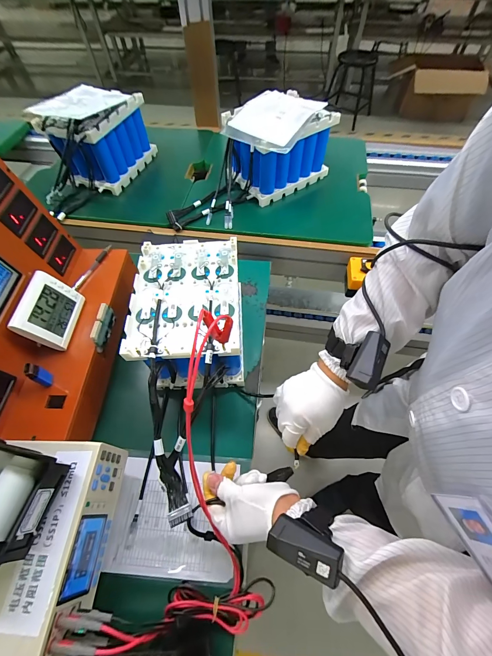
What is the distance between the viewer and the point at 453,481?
245mm

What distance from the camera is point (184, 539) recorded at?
43.7cm

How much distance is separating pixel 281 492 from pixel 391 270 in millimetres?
315

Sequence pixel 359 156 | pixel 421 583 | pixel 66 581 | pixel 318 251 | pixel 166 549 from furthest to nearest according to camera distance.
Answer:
pixel 359 156
pixel 318 251
pixel 166 549
pixel 66 581
pixel 421 583

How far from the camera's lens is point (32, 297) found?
0.468 metres

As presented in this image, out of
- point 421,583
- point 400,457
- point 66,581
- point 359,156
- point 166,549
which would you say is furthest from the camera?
point 359,156

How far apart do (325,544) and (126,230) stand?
774mm

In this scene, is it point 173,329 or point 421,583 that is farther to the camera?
point 173,329

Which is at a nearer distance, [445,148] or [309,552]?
[309,552]

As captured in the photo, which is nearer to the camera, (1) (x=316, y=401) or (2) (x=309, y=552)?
(2) (x=309, y=552)

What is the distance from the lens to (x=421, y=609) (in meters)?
0.241

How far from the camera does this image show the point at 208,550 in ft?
1.393

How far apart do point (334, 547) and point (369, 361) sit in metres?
0.197

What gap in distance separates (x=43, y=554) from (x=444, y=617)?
1.322 feet

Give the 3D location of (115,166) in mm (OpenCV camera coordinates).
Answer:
(-354, -438, 778)

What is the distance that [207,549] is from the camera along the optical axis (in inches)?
16.74

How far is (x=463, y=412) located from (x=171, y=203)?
3.144 ft

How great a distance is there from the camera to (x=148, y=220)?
0.879m

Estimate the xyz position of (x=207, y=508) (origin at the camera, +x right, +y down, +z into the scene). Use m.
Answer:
(-0.051, 0.241, 0.384)

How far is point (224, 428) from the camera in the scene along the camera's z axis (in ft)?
1.720

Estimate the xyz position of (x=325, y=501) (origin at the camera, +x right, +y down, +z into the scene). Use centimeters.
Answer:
(29.9, 65.7, 108.4)

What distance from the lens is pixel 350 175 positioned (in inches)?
33.55

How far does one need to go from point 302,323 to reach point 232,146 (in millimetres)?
585
